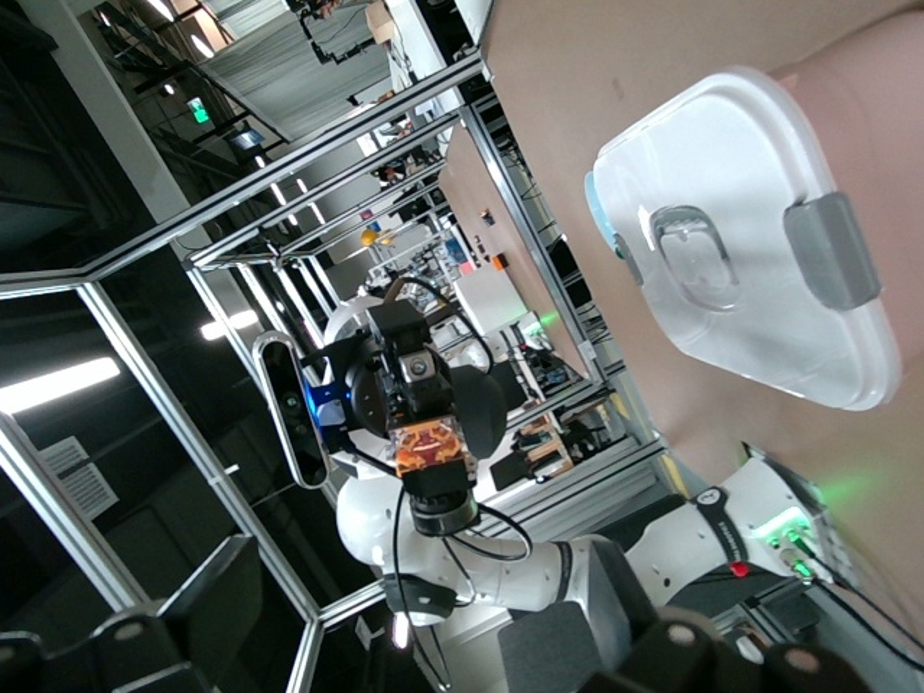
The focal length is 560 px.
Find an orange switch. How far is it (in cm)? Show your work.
Pixel: (429, 443)
Edges: (395, 452), (458, 436)
Size in pixels = √((458 - 395)² + (452 - 436)²) = 65 px
Real size ≈ 3.7 cm
Distance from the camera = focal length × real size / size in pixels = 560 × 3.7 / 65 = 31.9 cm
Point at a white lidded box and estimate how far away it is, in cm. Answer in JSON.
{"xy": [750, 244], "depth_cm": 37.8}
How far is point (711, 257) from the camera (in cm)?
44.0
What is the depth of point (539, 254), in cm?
225.8
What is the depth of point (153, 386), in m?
1.475
